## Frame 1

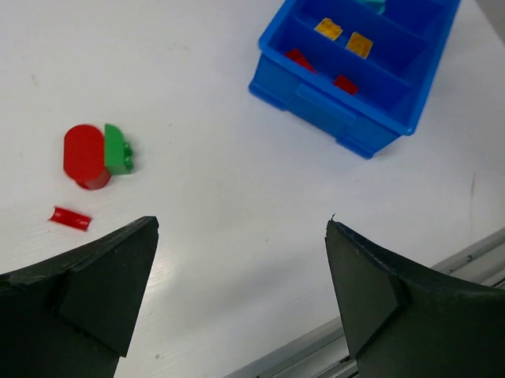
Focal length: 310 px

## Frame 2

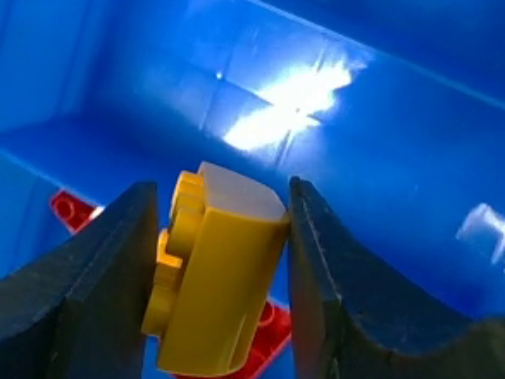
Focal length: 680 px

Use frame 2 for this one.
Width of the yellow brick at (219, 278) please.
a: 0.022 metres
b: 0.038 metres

a: 0.022 metres

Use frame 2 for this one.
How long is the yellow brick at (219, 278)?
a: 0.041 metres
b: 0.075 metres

a: 0.041 metres

